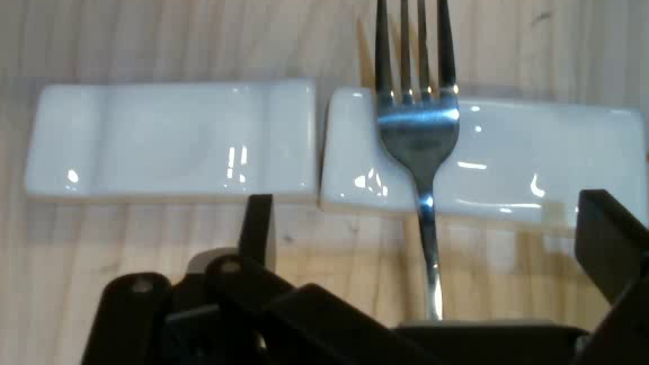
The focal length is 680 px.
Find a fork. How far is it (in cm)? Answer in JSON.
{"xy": [416, 122], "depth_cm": 22.3}
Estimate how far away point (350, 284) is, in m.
0.241
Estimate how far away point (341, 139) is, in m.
0.233
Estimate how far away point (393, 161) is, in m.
0.228
